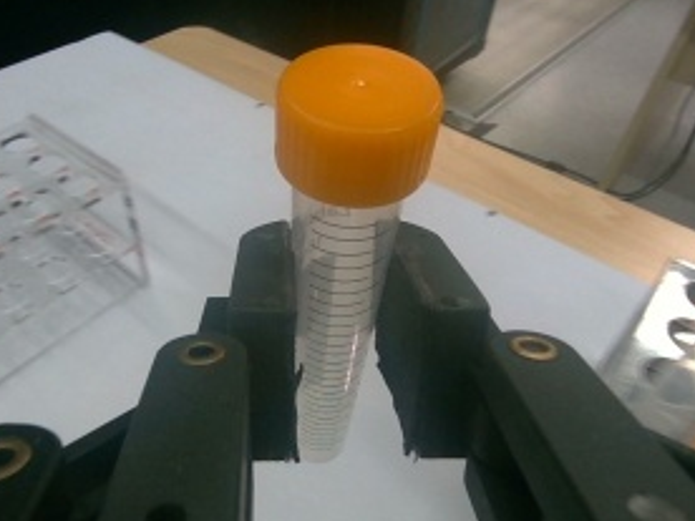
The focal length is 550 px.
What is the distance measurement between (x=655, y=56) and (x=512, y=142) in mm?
990

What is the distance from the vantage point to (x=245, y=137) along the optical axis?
1.303 ft

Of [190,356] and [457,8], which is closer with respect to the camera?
[190,356]

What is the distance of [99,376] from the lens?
0.808 ft

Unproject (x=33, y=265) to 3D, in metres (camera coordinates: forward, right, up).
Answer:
(0.227, -0.137, -0.002)

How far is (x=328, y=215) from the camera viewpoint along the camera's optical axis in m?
0.07

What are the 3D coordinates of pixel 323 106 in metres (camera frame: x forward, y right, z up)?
(0.060, -0.003, 0.017)

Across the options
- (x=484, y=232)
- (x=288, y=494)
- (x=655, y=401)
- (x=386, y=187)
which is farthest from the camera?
(x=484, y=232)

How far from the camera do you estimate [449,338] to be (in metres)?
0.08

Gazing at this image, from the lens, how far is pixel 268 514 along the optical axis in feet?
0.69

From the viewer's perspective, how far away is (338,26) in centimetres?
145.5

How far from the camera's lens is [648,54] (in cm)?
228.4

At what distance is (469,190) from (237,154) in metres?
0.17

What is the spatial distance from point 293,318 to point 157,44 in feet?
1.79

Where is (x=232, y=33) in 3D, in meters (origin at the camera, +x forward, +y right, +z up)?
(1.489, -0.315, 0.621)

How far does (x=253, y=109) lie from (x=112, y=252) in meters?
0.20

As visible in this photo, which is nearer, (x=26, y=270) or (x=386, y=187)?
(x=386, y=187)

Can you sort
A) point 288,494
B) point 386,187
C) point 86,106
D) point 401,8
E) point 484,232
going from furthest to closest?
point 401,8 > point 86,106 > point 484,232 > point 288,494 > point 386,187

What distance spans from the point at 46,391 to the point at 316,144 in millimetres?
234

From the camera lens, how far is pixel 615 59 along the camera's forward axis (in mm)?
2237

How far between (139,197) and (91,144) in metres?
0.07

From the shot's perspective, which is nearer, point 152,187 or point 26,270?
point 26,270

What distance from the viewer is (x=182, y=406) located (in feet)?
0.20
